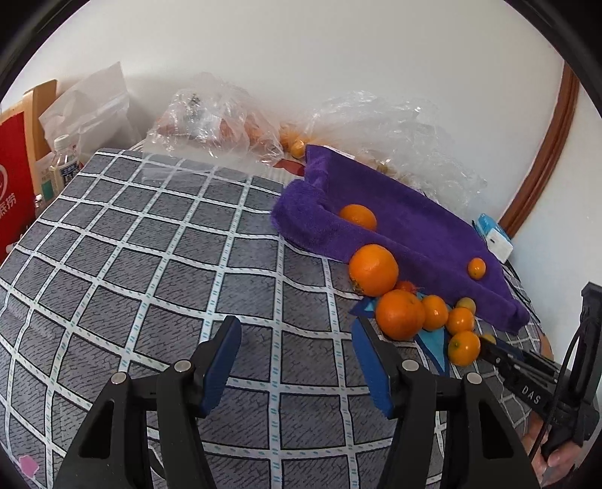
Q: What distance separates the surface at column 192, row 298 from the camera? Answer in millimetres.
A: Estimated at 137 mm.
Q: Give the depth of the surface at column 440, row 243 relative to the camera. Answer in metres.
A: Looks like 0.314 m.
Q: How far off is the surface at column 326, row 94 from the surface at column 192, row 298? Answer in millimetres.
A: 442 mm or so.
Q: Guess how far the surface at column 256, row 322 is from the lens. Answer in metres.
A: Somewhere near 0.137 m.
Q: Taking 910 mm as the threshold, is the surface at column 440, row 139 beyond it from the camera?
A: nope
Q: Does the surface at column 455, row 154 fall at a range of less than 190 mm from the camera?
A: nope
